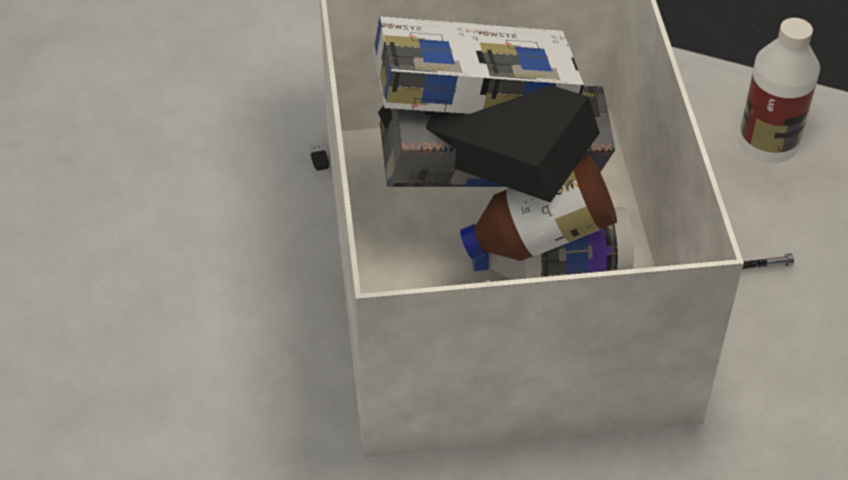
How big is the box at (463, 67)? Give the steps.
Real span ≈ 18.1 cm
Opposite edges: (375, 61), (580, 77)
Span in the image = √((580 − 375)² + (77 − 61)²) = 206 px
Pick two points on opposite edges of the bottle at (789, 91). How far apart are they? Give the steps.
Real span ≈ 6.1 cm
Opposite edges: (750, 82), (812, 97)
Span in the image = √((812 − 750)² + (97 − 82)²) = 64 px
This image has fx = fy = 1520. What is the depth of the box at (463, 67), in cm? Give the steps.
Distance from the camera = focal length × real span / span in the image = 1520 × 18.1 / 206 = 133.6 cm
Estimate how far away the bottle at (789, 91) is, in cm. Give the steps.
Distance from the camera = focal length × real span / span in the image = 1520 × 6.1 / 64 = 144.9 cm
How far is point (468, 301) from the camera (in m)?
1.17
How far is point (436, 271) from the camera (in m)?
1.45
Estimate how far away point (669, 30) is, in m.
2.84
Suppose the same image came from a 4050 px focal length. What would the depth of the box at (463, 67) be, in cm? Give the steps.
Distance from the camera = focal length × real span / span in the image = 4050 × 18.1 / 206 = 355.8 cm
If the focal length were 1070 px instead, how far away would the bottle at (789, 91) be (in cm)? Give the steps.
Distance from the camera = focal length × real span / span in the image = 1070 × 6.1 / 64 = 102.0 cm
